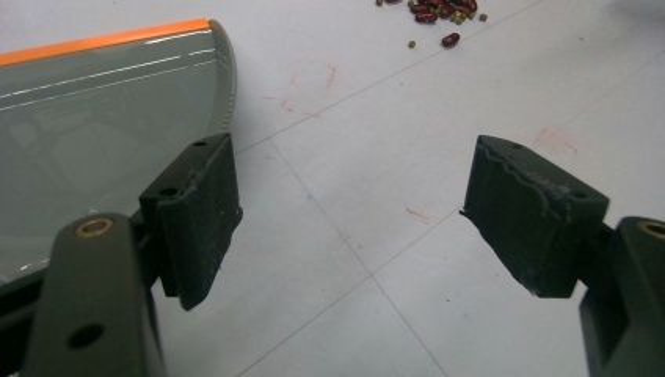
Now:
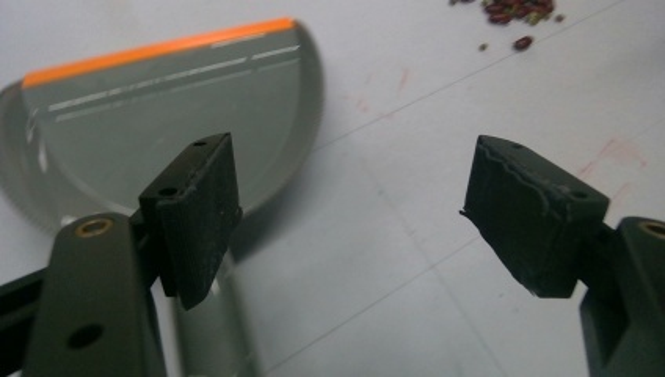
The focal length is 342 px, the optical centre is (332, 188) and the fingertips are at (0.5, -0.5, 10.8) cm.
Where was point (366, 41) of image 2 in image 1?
[288, 41]
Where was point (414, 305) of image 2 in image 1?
[352, 321]
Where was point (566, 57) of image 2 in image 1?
[494, 52]
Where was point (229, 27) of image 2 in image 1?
[136, 28]
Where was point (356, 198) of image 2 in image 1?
[282, 205]
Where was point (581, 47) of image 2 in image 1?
[506, 43]
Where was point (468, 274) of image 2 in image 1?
[410, 281]
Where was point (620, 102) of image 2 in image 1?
[547, 93]
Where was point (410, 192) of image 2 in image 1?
[342, 195]
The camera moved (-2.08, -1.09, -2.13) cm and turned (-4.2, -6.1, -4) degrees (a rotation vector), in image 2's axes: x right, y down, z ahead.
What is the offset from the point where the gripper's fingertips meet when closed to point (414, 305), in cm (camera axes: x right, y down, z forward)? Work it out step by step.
Same point in image 1: (352, 321)
Lens distortion: small
Without the rotation = (352, 321) rotated by (4.2, 6.1, 4) degrees = (380, 296)
Disparity in x = 380 - 414 = -34 px
Pixels from centre = 380 - 332 = 48 px
Depth = (focal length * move right - pixels from centre * move ahead) / disparity = (342 * (-2.08) - 48 * (-2.13)) / (-34) = (-711.36 - (-102.24)) / (-34) = -609.12 / (-34) = 17.9 cm
Right of the camera = (x - centre x) * depth / focal length = (414 - 332) * 17.9 / 342 = 4.3 cm
Down from the camera = (y - centre y) * depth / focal length = (305 - 188) * 17.9 / 342 = 6.1 cm
Offset = (right, down, depth) - fingertips = (4.3, 6.1, 17.9) - (0.5, -0.5, 10.8) = (3.8, 6.6, 7.1) cm
Between the fingers? no
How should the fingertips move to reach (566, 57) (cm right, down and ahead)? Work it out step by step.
Same point in image 1: (494, 52)
Lens distortion: small
Without the rotation = (494, 52) rotated by (4.2, 6.1, 4) degrees = (559, 27)
Disparity in y = 27 - 57 = -30 px
Pixels from centre = 27 - 188 = -161 px
Depth = (focal length * move down - pixels from centre * move ahead) / disparity = (342 * (-1.09) - (-161) * (-2.13)) / (-30) = (-372.78 - 342.93) / (-30) = -715.71 / (-30) = 23.9 cm
Right of the camera ~ 16.6 cm
Down from the camera ~ -9.3 cm
Offset = (right, down, depth) - fingertips = (16.6, -9.3, 23.9) - (0.5, -0.5, 10.8) = (16.1, -8.8, 13.1) cm
Between the fingers? no
